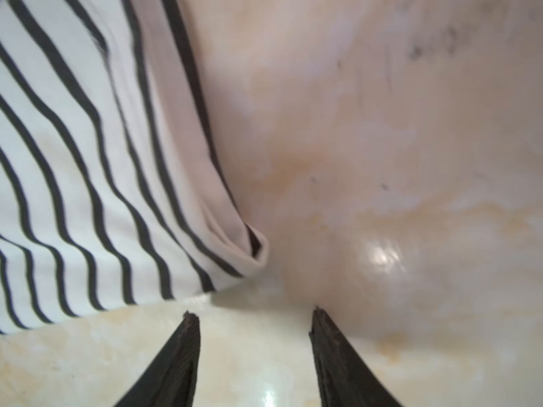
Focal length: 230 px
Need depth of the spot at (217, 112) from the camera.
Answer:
around 8.4 centimetres
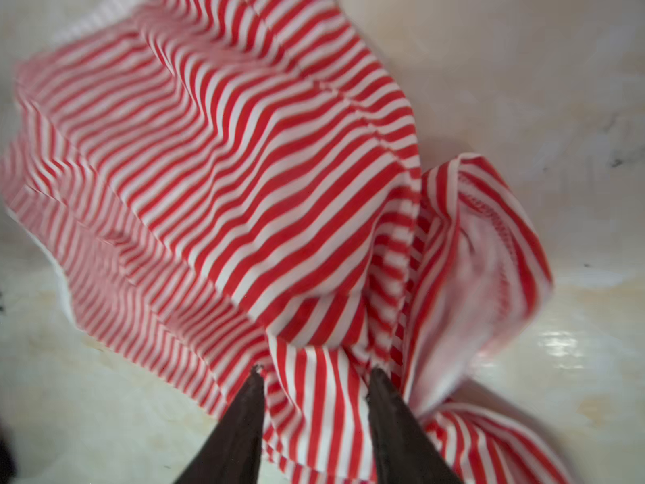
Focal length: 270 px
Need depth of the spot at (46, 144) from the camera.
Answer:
around 24.1 centimetres
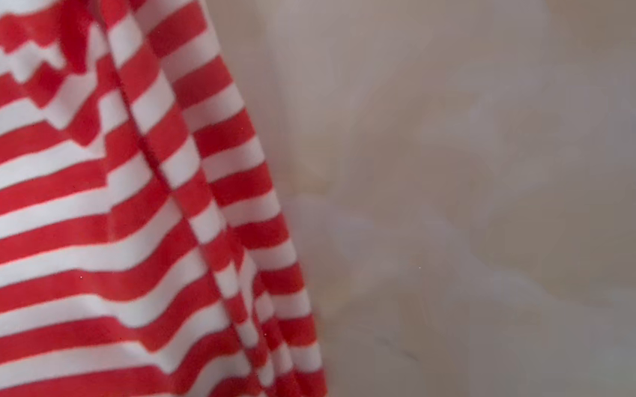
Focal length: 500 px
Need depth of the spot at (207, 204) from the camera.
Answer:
around 8.9 centimetres
